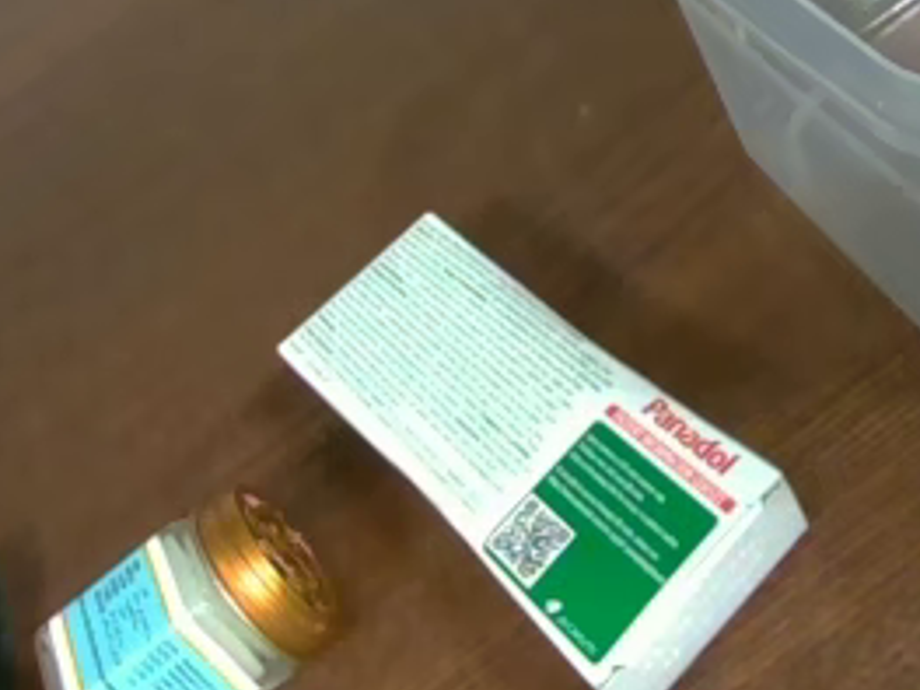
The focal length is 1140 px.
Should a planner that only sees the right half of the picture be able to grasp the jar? no
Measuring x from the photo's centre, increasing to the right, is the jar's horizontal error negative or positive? negative
